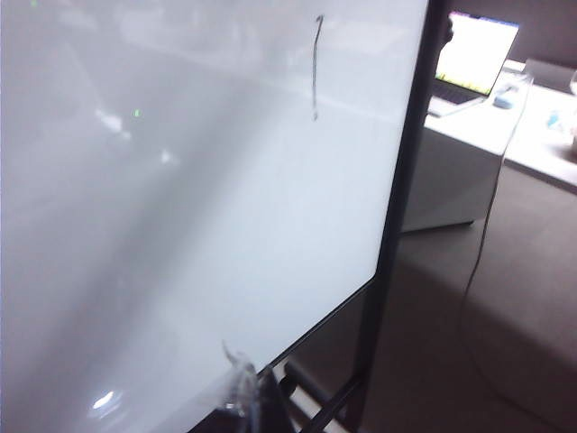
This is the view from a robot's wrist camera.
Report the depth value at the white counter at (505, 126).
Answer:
112.1 cm
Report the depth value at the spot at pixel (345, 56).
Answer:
44.3 cm
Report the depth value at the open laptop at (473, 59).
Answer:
127.8 cm
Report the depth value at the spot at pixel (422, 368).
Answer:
140.7 cm
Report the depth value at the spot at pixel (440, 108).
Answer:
120.0 cm
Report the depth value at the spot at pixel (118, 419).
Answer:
43.7 cm
